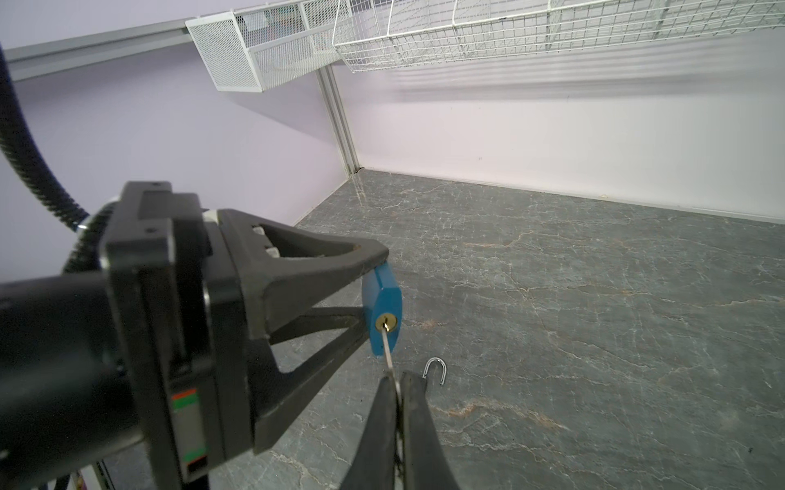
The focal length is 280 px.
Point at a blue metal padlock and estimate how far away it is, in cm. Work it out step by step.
Position in the image: (382, 301)
Edges: (376, 267), (392, 350)
Size in pixels = √((392 - 376)² + (350 - 267)²) = 85 px
Real size ≈ 4.0 cm
Depth = focal length × real size / size in pixels = 280 × 4.0 / 85 = 13.2 cm
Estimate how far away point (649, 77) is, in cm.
42.8
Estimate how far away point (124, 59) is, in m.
0.424
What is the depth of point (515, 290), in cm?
41.2
